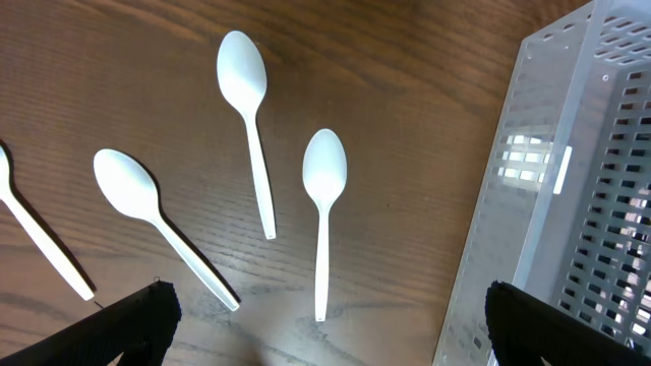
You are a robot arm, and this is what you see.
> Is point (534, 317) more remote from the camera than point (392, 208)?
no
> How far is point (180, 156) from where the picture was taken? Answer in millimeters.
266
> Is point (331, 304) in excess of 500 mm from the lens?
no
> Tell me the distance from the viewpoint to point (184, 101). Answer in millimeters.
261
